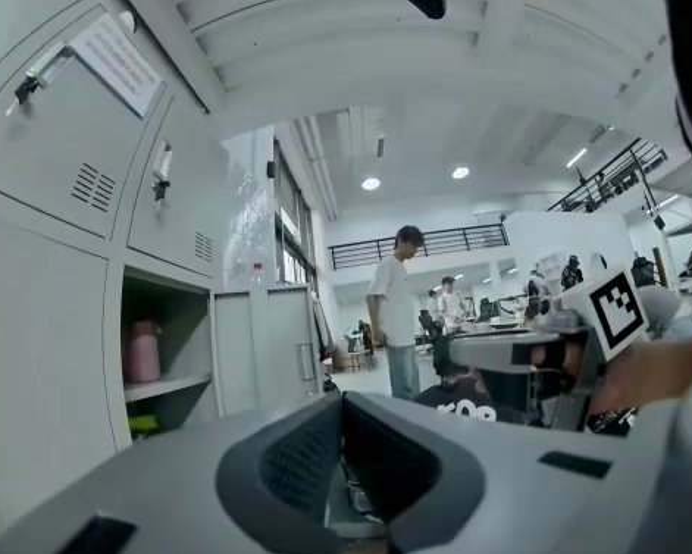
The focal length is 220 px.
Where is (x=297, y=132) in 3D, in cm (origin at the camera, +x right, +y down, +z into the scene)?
(-92.1, -281.6, 383.8)

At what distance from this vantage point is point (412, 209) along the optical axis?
630.8 cm

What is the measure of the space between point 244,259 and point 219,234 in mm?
214

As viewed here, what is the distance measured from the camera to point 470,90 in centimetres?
111.8

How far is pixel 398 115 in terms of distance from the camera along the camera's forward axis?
12.514 ft

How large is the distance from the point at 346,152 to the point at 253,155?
3347 mm

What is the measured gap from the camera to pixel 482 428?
62 mm

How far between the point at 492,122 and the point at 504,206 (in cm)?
295.7

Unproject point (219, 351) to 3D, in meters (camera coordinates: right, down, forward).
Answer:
(-0.311, 0.185, 0.485)

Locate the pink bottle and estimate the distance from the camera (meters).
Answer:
(143, 350), 0.367 meters

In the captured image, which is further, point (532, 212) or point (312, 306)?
point (532, 212)

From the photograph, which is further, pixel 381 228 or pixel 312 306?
pixel 381 228

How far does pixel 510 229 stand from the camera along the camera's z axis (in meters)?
5.78

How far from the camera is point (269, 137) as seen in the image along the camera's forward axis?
2.48m

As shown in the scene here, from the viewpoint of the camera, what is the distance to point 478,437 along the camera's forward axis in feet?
0.19

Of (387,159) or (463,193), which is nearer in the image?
(387,159)

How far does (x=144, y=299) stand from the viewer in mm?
526

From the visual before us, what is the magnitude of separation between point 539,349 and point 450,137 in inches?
224.92
